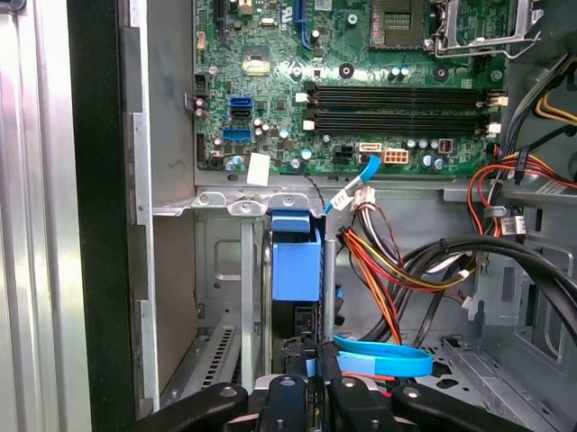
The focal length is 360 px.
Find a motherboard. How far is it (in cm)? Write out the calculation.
Pixel: (319, 85)
Edge pixels: (195, 84), (501, 88)
Size in the image = sqrt((501 - 195)**2 + (88 - 84)**2) = 306 px
Physical size ~ 24.1 cm
Distance from the camera = focal length * physical size / size in the image = 360 * 24.1 / 306 = 28.4 cm
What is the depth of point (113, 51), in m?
0.130
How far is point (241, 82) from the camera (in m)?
0.282
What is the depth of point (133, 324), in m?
0.145
